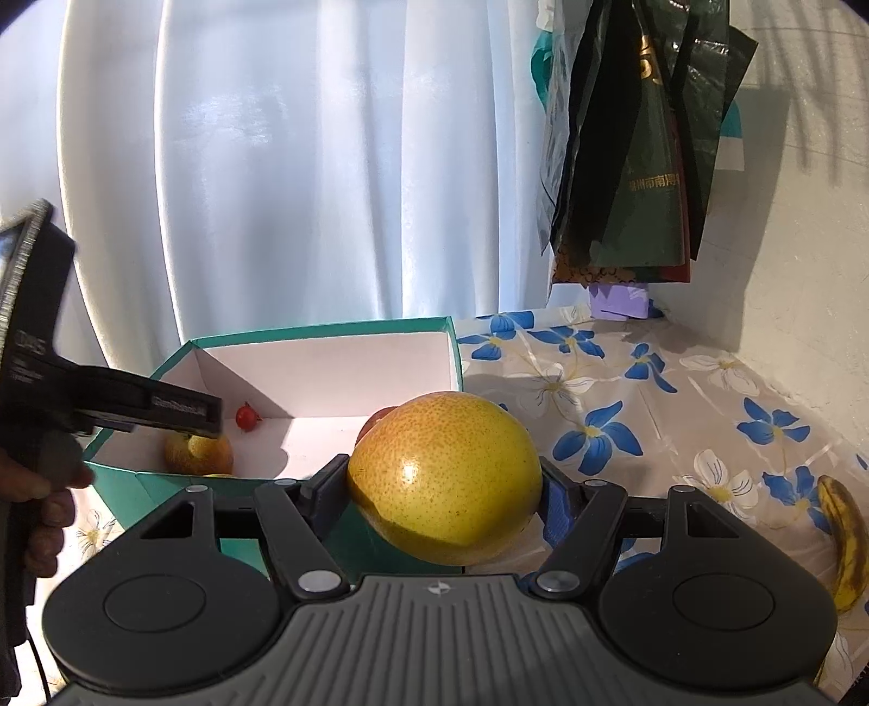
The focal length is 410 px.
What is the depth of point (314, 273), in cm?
54.5
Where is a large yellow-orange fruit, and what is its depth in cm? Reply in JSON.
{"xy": [446, 473], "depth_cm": 10.0}
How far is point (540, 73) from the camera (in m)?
0.41
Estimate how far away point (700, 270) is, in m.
0.49
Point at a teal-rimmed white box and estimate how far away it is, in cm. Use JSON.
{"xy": [326, 334], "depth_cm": 37.4}
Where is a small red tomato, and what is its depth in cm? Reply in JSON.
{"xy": [246, 417], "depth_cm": 40.4}
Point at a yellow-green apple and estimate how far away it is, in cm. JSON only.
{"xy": [199, 454], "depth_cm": 29.8}
